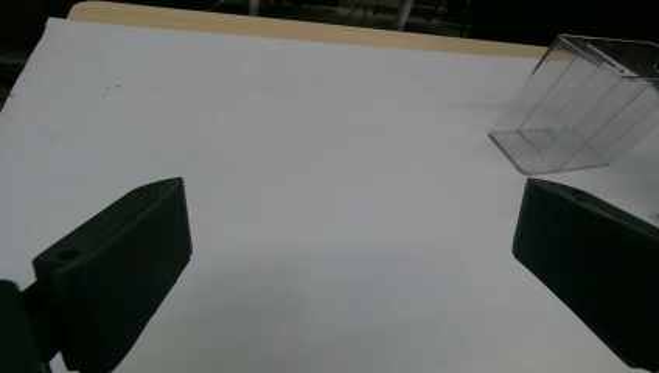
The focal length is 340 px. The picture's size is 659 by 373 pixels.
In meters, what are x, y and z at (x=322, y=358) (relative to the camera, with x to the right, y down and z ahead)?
(-0.004, 0.085, 0.167)

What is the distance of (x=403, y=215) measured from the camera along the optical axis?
0.243 m

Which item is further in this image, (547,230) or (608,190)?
(608,190)

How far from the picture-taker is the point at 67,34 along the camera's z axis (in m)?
0.298

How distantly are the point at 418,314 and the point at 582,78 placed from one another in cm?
21.7

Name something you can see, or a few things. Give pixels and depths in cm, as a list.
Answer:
- box (580, 109): 25.3 cm

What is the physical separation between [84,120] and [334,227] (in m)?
0.192

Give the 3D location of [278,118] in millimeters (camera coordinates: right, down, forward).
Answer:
(-43, -57, 285)

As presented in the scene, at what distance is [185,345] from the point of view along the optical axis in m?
0.158

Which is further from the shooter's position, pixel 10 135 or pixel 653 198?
pixel 653 198

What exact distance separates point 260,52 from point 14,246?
264 millimetres

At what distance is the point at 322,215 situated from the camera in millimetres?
227

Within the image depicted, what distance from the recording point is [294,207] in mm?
226

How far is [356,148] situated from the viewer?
28.1 cm

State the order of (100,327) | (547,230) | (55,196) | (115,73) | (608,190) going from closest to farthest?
1. (100,327)
2. (547,230)
3. (55,196)
4. (115,73)
5. (608,190)

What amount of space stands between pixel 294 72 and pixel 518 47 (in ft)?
1.477

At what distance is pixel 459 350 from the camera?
0.608 feet

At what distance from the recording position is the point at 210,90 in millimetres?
290
